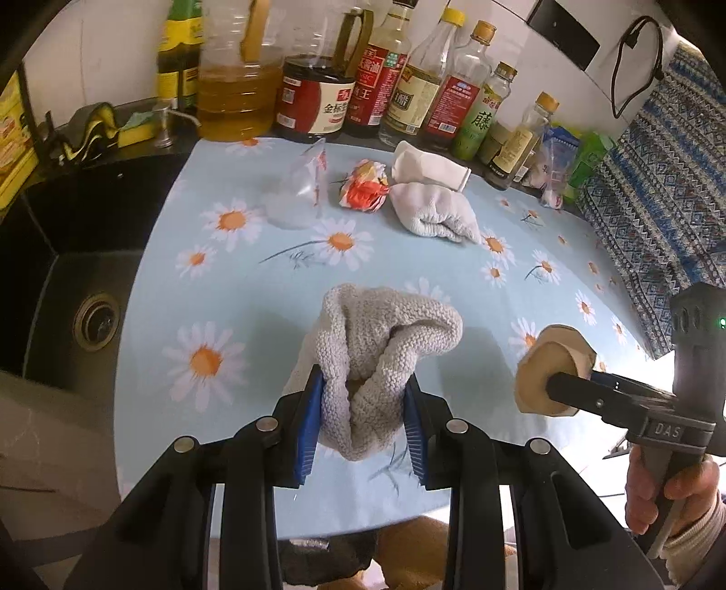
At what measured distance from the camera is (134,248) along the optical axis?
36.5 cm

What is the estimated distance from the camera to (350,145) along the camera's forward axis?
1.166 ft

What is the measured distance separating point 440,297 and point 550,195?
0.418 meters

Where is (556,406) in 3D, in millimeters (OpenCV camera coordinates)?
(128, 68, 146)

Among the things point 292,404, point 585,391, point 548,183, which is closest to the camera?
point 292,404

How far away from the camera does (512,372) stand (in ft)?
0.781

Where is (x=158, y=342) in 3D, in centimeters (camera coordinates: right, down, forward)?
(-15.1, 2.8, 16.3)

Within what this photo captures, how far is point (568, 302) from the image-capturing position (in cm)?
32.8

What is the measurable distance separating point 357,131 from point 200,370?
376 mm

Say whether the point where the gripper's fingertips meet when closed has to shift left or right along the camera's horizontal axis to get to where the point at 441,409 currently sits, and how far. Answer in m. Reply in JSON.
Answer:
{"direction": "right", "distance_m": 0.026}

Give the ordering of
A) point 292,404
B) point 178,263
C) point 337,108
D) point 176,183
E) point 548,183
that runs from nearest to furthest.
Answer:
1. point 292,404
2. point 178,263
3. point 176,183
4. point 337,108
5. point 548,183

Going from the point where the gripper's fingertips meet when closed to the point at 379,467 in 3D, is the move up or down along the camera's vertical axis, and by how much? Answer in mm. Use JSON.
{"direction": "down", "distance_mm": 77}

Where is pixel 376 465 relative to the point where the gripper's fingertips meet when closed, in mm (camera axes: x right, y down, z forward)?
(9, 76, 38)

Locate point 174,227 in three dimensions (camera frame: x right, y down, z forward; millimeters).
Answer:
(-178, -71, 211)

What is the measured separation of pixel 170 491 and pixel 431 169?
318 mm

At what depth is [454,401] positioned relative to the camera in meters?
0.208

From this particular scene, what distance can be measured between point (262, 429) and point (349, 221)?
0.763 feet

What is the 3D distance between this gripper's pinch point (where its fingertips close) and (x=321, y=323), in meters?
0.035

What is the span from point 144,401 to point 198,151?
296 mm

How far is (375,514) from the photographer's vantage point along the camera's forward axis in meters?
0.150

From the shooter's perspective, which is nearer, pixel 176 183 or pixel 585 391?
pixel 585 391

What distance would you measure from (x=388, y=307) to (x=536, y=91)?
571mm

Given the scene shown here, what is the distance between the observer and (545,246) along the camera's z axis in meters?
0.380

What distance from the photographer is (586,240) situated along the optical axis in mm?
479

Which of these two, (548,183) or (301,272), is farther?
(548,183)

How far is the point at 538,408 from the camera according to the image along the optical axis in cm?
15.5

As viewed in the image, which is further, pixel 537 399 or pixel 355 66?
pixel 355 66
